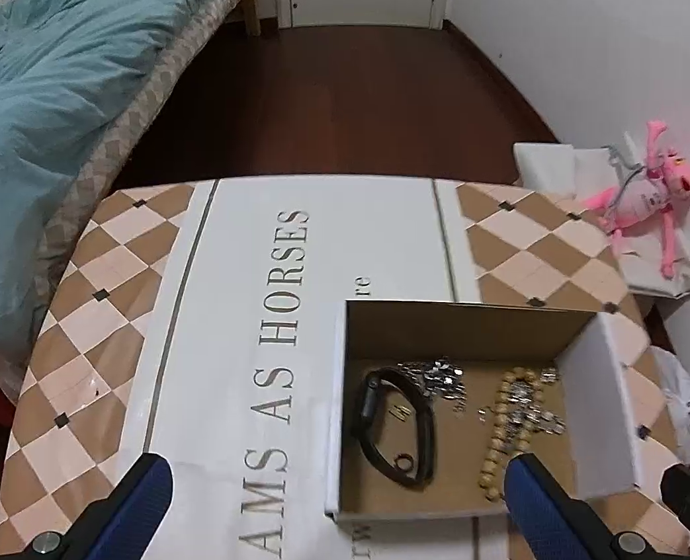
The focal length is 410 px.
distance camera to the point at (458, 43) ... 1.90 m
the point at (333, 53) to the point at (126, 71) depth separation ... 1.22 m
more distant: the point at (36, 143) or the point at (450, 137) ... the point at (450, 137)
